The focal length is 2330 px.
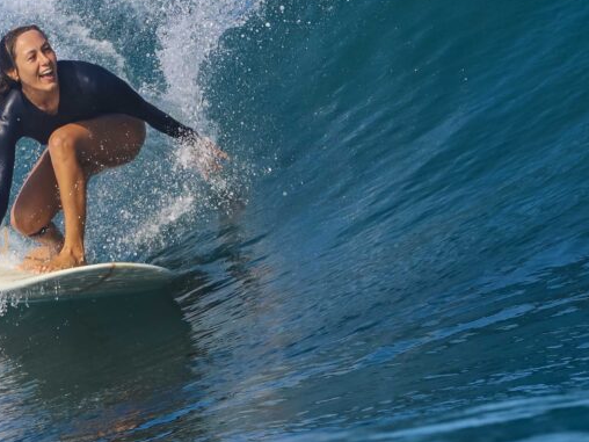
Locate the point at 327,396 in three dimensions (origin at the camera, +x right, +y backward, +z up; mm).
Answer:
(94, -6611, -496)

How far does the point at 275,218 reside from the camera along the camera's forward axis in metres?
14.3

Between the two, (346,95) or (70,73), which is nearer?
(70,73)

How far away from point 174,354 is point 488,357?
3.12 m

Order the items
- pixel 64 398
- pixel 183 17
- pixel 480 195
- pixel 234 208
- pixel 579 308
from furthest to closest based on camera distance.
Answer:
pixel 183 17
pixel 234 208
pixel 480 195
pixel 64 398
pixel 579 308

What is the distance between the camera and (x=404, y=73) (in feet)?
56.7

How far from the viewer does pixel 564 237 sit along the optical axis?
378 inches

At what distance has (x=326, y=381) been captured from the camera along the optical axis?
7.17 metres

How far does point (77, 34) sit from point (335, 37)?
5630 millimetres

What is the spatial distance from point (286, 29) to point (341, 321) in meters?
12.3

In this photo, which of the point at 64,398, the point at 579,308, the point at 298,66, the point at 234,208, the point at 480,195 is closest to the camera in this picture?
the point at 579,308

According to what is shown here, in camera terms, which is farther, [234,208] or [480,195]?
[234,208]

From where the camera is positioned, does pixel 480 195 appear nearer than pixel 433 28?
Yes

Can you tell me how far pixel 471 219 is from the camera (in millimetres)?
11083

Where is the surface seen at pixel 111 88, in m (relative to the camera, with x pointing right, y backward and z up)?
(-1.00, -12.79, 0.73)

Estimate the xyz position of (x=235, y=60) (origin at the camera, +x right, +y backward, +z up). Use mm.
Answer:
(-527, -20962, 1441)

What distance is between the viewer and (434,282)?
944 cm

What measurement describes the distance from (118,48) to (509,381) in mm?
18007

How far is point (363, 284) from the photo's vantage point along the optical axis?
33.2 feet

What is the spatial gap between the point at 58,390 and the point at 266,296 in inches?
77.3

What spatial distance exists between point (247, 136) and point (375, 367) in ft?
36.0

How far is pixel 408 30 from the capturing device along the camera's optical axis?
18.6 meters

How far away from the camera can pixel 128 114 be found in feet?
43.2
